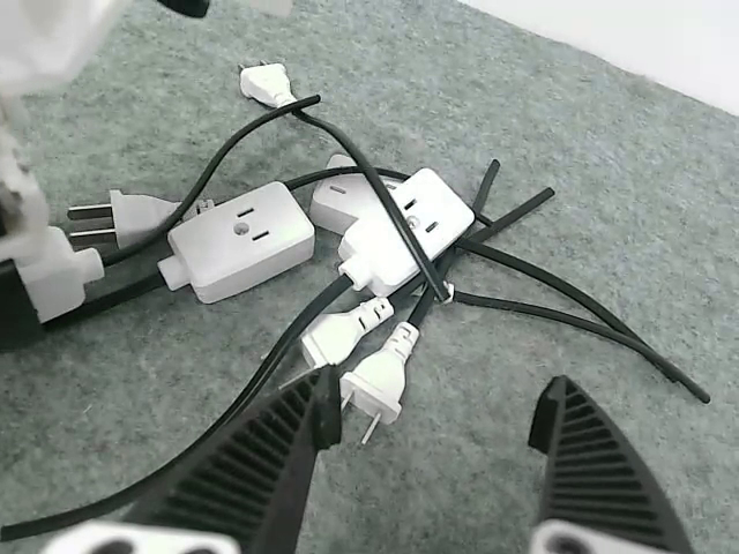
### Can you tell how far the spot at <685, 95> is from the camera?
The spot at <685, 95> has a depth from the camera of 405 mm.

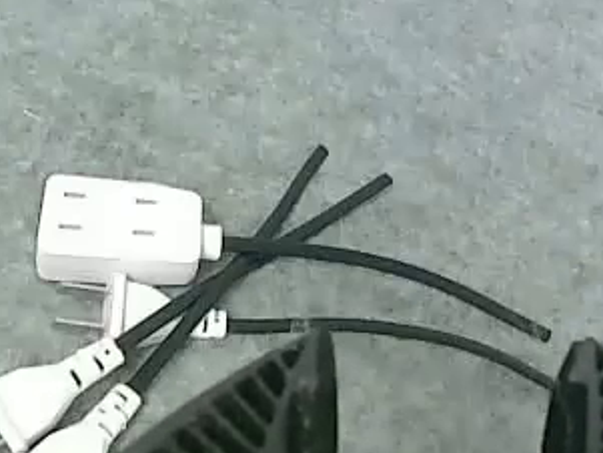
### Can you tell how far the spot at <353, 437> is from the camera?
The spot at <353, 437> has a depth from the camera of 297 mm.

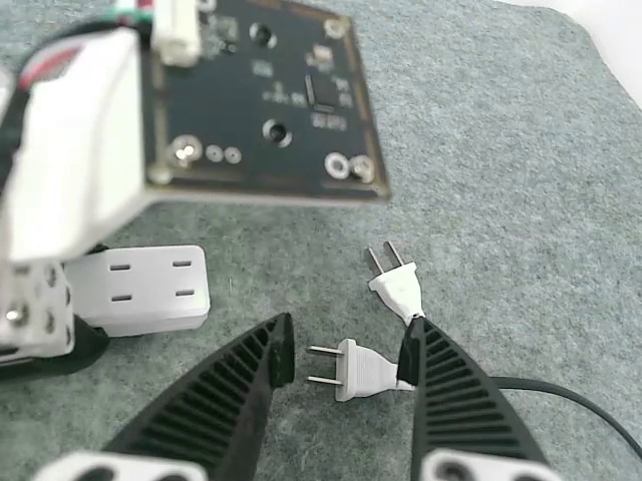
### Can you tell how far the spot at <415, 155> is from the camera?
The spot at <415, 155> has a depth from the camera of 295 mm.

